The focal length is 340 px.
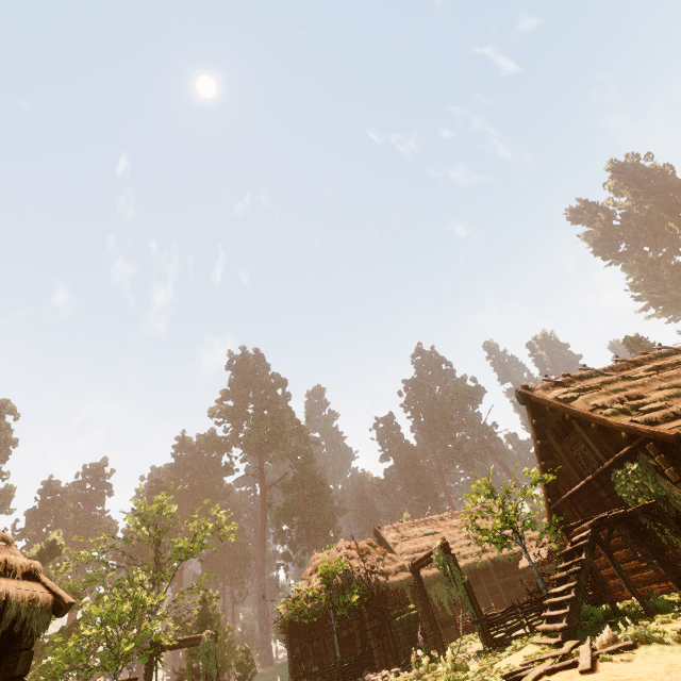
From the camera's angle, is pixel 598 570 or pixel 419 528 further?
pixel 419 528

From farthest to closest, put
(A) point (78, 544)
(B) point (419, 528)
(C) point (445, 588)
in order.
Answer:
(A) point (78, 544) > (B) point (419, 528) > (C) point (445, 588)

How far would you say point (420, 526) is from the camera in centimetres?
2908

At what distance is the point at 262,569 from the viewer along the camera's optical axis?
168 feet

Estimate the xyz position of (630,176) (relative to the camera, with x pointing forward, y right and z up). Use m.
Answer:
(73.75, 62.80, 35.61)

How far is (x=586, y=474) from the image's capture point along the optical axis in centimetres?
1359

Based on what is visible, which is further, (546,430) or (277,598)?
(277,598)

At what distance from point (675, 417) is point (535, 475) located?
16.2 ft

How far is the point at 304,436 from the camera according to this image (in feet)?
210

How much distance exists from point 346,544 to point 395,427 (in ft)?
189

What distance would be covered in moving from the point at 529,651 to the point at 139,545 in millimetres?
52298

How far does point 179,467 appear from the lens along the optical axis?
63781 mm

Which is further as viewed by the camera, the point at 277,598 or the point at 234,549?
the point at 277,598

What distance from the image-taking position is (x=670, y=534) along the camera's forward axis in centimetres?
1009

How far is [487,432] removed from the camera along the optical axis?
69.4 meters

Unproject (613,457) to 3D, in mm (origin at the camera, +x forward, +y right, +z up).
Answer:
(12055, 9663, -4125)

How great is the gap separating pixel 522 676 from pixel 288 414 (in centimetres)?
5819

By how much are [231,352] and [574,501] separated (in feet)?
238

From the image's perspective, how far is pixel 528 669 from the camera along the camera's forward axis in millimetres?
7293

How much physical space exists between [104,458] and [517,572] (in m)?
64.4

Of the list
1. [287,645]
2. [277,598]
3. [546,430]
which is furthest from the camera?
[277,598]

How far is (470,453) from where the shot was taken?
6850 centimetres

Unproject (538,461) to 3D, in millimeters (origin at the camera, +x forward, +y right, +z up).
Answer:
(15672, 9134, -5559)
